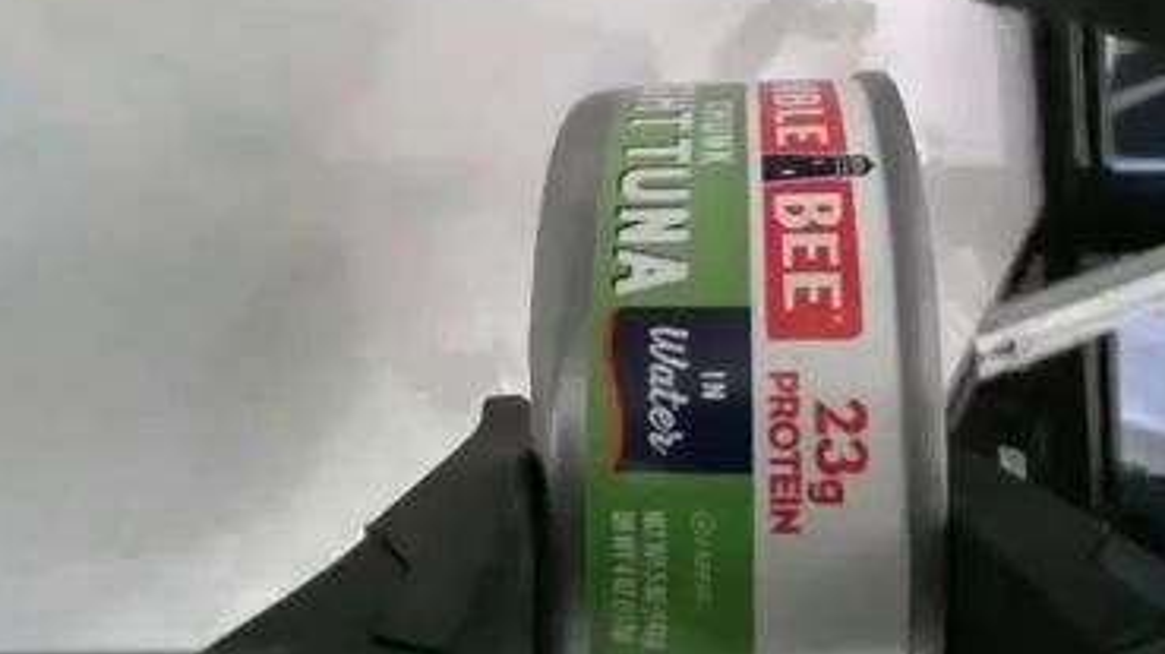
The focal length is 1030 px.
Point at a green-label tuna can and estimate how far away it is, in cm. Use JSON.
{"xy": [737, 399], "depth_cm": 7.8}
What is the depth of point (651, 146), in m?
0.090
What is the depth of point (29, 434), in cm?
12.2
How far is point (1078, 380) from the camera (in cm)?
54.8
